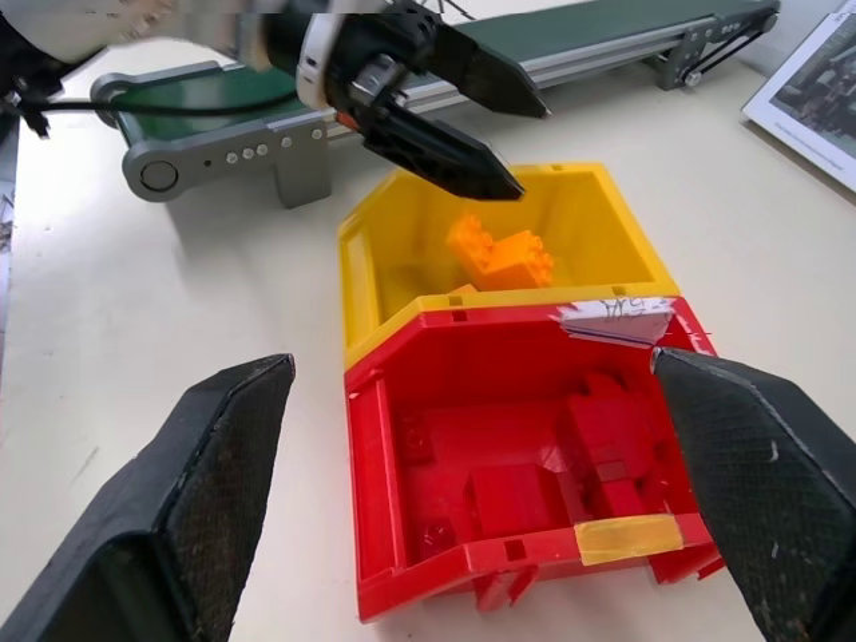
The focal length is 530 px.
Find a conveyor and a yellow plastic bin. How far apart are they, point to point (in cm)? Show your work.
Conveyor: pixel (563, 43), depth ≈ 48.3 cm
Yellow plastic bin: pixel (403, 273), depth ≈ 37.0 cm
Difference in the image plane ≈ 26.5 cm
Depth difference = 48.3 - 37.0 = 11.3 cm
Straight-line distance = √(difference in the image plane² + depth difference²) = √(26.5² + 11.3²) = 28.8 cm
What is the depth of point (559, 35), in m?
0.493
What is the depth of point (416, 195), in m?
0.330
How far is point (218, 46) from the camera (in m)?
0.266
